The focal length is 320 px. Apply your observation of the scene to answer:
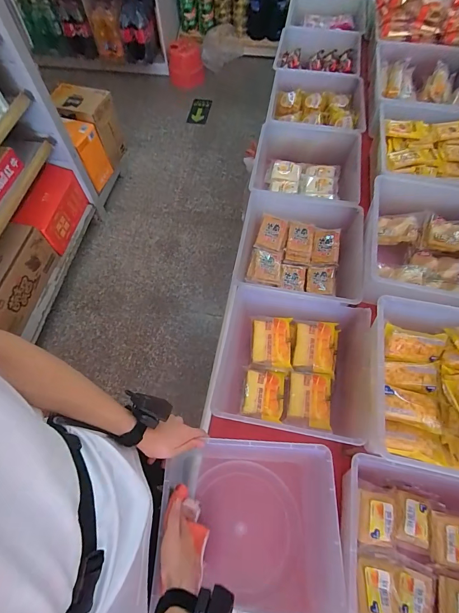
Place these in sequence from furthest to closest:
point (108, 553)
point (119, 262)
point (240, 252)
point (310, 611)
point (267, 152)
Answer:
point (119, 262), point (267, 152), point (240, 252), point (310, 611), point (108, 553)

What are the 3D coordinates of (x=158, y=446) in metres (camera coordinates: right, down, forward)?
(-0.116, 0.226, 0.513)

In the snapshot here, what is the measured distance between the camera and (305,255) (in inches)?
34.56

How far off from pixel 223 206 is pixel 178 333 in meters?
0.843

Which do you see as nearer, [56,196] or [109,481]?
[109,481]

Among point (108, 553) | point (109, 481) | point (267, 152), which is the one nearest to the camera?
point (108, 553)

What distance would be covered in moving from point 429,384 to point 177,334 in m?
1.151

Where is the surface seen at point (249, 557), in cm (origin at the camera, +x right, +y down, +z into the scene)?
(3.8, 48.0, 60.5)

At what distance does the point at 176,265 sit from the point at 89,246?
50.8 centimetres

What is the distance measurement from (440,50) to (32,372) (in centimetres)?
140.1

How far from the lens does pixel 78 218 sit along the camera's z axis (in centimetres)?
168.2

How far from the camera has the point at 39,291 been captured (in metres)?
1.510

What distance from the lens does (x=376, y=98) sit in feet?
2.986

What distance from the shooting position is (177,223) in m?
1.890

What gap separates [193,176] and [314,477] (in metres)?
1.838

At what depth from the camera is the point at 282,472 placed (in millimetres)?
674

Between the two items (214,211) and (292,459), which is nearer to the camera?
(292,459)

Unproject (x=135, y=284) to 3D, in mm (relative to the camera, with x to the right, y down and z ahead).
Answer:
(-506, -115, 1706)

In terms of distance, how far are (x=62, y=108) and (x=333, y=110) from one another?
1.386 meters

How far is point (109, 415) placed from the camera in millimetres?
470

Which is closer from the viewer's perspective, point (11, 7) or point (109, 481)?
point (109, 481)

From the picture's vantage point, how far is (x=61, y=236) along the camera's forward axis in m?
1.591

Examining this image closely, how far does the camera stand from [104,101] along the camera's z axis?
166.4 cm
